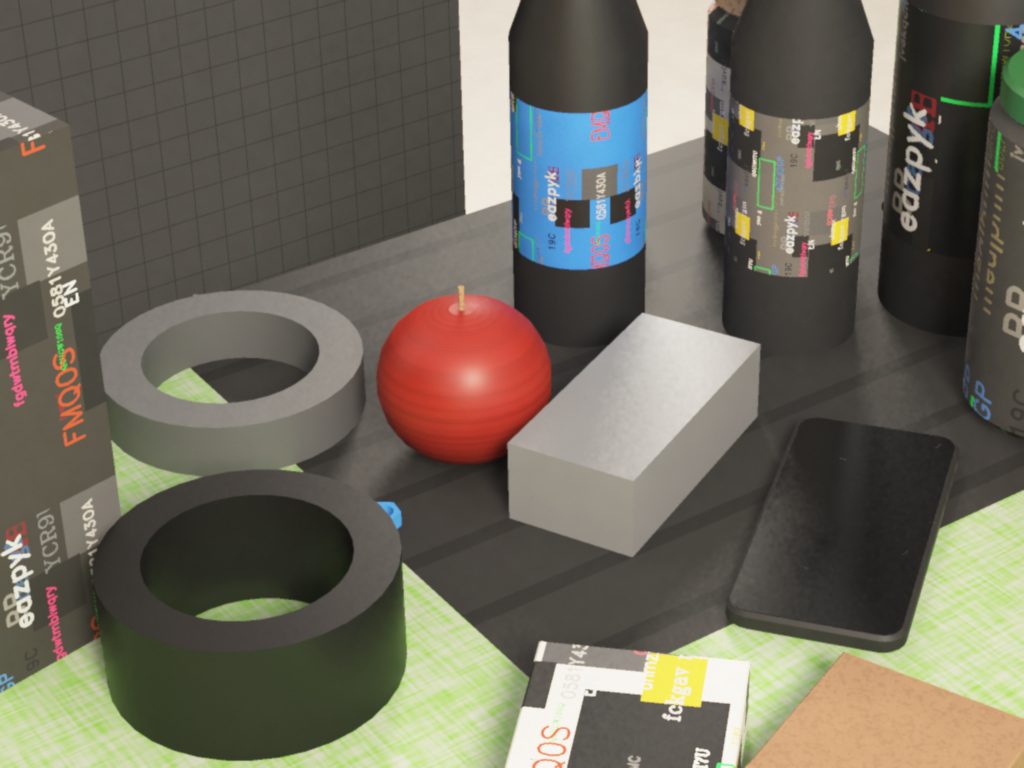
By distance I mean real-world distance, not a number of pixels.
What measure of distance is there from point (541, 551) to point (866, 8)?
2.955 m

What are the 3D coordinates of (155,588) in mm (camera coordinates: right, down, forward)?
(-130, 75, 838)

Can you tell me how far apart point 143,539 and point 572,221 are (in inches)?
10.34

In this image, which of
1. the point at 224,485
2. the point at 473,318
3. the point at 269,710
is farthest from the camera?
the point at 473,318

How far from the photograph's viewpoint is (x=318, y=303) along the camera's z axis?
1.016m

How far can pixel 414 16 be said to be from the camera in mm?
1493

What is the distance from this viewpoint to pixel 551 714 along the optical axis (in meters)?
0.770

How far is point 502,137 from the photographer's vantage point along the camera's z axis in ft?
10.949

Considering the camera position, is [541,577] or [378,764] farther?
[541,577]

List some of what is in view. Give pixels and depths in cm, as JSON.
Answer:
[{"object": "phone", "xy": [845, 536], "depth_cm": 88.7}, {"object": "block", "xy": [633, 433], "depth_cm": 90.1}]

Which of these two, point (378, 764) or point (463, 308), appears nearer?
point (378, 764)

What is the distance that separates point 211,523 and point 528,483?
5.08 inches

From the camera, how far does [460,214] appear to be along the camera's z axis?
159.0 centimetres

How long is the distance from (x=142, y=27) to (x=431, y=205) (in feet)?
0.887

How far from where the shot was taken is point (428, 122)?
1.538m

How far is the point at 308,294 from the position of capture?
1.072 meters

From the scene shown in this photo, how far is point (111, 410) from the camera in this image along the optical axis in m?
0.957

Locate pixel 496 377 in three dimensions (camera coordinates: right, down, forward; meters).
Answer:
(-0.006, -0.003, 0.909)
